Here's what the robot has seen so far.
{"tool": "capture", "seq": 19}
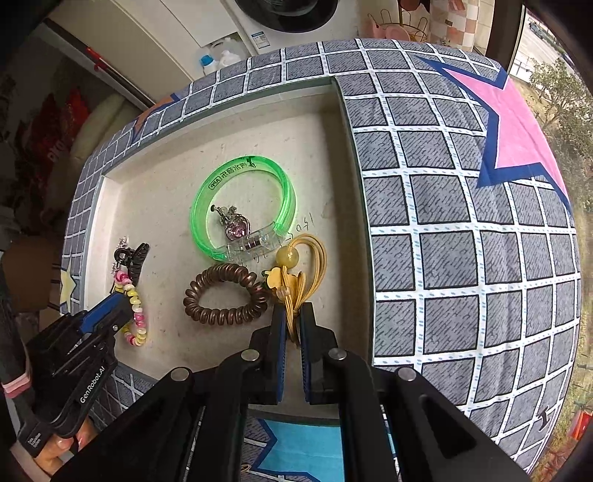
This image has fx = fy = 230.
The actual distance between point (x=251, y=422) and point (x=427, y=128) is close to 0.250 m.
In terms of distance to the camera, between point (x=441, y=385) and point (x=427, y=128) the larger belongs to point (x=427, y=128).
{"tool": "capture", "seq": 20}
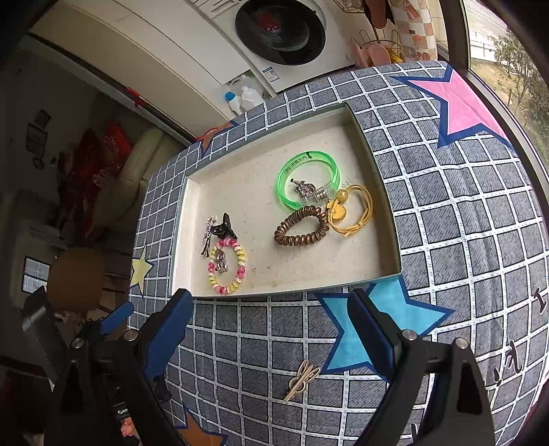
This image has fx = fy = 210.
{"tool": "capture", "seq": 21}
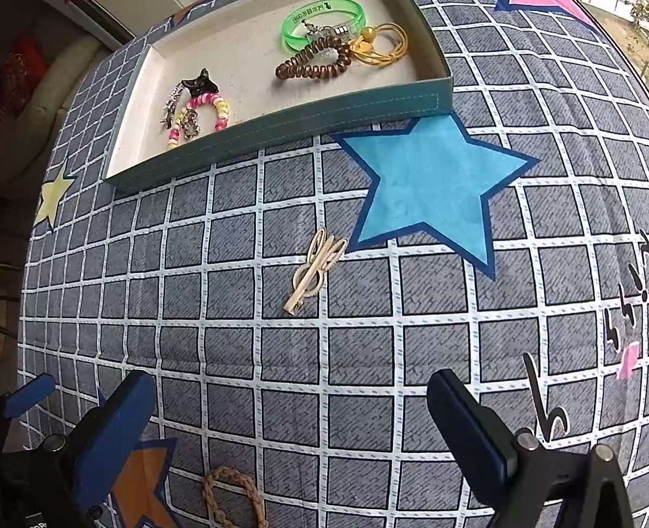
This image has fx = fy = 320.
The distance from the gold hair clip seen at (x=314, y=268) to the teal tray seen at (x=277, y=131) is 0.097 m.
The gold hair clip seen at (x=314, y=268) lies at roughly 0.192 m from the camera.
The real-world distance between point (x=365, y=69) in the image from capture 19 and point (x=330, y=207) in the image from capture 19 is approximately 0.150 m.
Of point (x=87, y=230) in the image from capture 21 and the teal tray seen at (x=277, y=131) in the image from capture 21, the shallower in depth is the teal tray seen at (x=277, y=131) in the image from capture 21.
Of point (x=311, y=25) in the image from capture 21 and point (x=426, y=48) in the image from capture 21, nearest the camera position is point (x=426, y=48) in the image from capture 21.
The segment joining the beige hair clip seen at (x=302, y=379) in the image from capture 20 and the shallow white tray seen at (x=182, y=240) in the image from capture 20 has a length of 0.259 m.
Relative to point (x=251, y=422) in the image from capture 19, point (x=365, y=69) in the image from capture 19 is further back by 0.022 m.
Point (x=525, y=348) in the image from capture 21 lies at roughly 0.150 m from the camera.
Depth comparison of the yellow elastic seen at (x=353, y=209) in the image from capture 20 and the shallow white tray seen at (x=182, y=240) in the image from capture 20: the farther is the shallow white tray.
